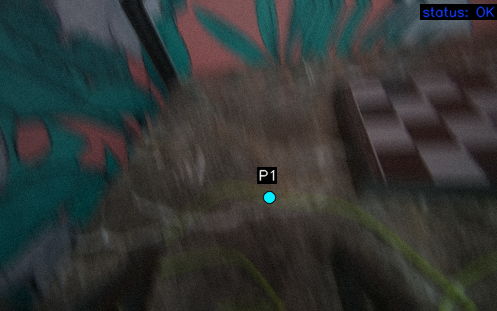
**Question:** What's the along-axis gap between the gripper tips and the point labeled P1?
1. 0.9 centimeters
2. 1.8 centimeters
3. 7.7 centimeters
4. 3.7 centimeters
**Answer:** 3

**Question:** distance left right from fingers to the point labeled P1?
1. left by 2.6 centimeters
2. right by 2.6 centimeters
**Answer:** 2

